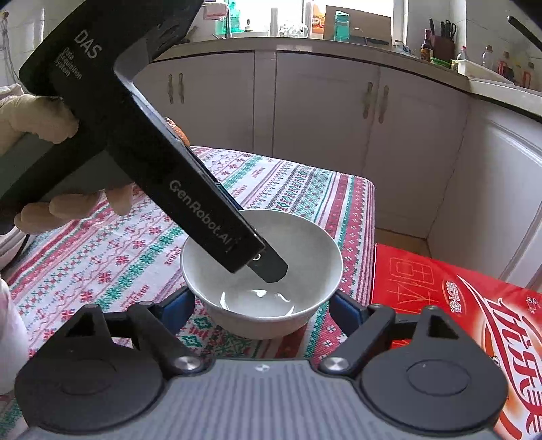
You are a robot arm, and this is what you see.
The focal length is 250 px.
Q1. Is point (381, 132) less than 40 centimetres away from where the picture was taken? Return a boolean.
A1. False

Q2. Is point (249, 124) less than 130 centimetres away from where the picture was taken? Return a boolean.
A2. True

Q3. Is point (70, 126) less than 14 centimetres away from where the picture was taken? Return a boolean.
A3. True

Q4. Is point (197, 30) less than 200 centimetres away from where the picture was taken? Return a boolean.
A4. True

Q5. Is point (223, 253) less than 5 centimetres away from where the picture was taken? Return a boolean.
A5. False

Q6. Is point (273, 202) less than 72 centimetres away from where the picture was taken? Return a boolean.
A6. True

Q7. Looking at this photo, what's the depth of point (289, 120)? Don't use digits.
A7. Ninety centimetres.

